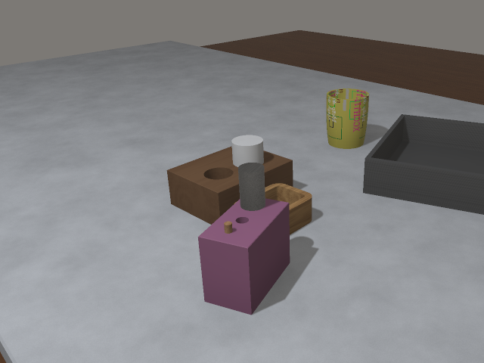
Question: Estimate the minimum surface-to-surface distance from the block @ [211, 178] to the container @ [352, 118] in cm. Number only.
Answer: 15.0

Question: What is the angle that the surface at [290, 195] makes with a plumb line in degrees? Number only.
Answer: 0

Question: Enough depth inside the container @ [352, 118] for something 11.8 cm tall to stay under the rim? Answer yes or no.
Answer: no

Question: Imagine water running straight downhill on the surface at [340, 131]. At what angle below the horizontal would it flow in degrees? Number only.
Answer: 86

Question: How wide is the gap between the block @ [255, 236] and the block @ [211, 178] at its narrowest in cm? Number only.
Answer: 5.5

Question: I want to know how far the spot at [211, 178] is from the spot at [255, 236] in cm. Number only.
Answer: 19.3

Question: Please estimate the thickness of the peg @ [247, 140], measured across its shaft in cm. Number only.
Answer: 3.6

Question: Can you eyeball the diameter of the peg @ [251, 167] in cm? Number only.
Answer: 2.2

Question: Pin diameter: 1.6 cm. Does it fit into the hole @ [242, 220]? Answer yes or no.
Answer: no

